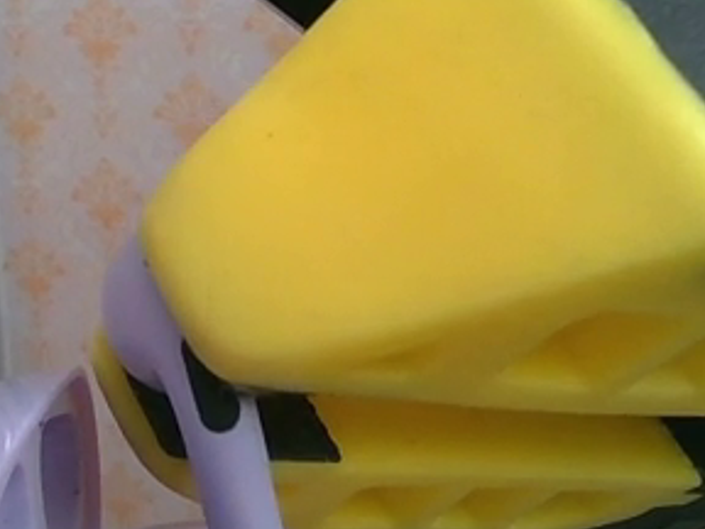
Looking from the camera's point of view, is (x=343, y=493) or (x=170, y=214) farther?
(x=343, y=493)

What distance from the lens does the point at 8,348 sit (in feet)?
2.525

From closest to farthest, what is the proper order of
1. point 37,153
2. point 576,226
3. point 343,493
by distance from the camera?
point 576,226
point 343,493
point 37,153

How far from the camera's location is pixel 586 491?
10.1cm

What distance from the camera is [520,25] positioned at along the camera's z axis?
0.067 m

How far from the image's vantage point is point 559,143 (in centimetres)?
6.4

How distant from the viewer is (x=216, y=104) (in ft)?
2.217

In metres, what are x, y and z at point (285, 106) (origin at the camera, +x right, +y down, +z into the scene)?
(-0.005, -0.011, 0.068)

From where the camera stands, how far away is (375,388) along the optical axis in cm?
7.0

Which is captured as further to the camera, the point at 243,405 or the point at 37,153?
the point at 37,153

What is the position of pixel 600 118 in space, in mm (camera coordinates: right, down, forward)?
(15, -9, 64)

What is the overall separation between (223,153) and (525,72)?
0.82 inches

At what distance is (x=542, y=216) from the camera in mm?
64

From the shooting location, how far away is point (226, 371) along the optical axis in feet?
0.218

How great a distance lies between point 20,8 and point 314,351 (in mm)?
709

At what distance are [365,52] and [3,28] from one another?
27.96 inches

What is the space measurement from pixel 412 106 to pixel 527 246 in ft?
0.040

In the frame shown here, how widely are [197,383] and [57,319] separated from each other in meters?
0.716

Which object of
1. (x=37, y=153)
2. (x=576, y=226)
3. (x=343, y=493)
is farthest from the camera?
(x=37, y=153)

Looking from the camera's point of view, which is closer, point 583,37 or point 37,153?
point 583,37

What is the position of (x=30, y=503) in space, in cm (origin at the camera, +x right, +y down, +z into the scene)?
(-2.2, 1.6, 6.3)

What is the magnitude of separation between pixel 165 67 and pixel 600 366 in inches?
25.11

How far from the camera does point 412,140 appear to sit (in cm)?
6.6
